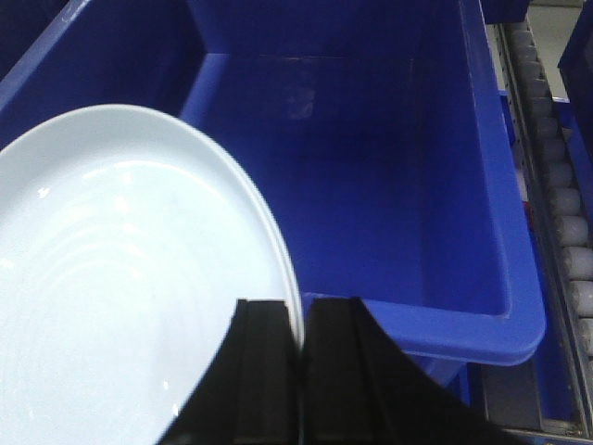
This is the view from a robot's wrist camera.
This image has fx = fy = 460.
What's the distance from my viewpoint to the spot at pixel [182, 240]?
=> 15.1 centimetres
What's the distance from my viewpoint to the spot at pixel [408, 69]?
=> 59.5 centimetres
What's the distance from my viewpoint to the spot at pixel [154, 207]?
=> 15.7 centimetres
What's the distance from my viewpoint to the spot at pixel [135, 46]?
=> 48.8 centimetres
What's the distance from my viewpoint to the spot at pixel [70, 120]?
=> 15.7 centimetres
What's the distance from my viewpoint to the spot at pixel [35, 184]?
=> 16.8 centimetres
